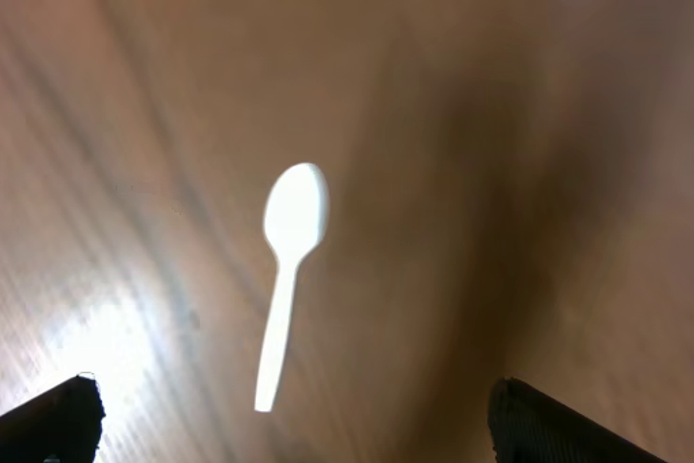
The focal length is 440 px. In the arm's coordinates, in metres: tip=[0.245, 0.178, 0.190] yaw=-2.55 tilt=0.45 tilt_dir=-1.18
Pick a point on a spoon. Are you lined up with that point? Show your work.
Spoon: at (294, 218)
Spot straight below the gripper: (260, 289)
Offset right in the picture ≈ 0.022 m
Offset up in the picture ≈ 0.048 m
Picture right, in the arm's axes = (cos(yaw), sin(yaw)) = (cos(-2.55), sin(-2.55)) = (-0.830, -0.558)
Picture up, in the arm's axes = (-sin(yaw), cos(yaw)) = (0.558, -0.830)
Move = offset right · picture right + offset up · picture up = 0.022 · (-0.830, -0.558) + 0.048 · (0.558, -0.830) = (0.009, -0.052) m
Goal = tip + move = (0.245, 0.178) + (0.009, -0.052) = (0.254, 0.126) m
Distance to move = √(0.009² + (-0.052)²) = 0.053 m
Lined up (within 0.02 m)? 0.053 ≥ 0.02, so no
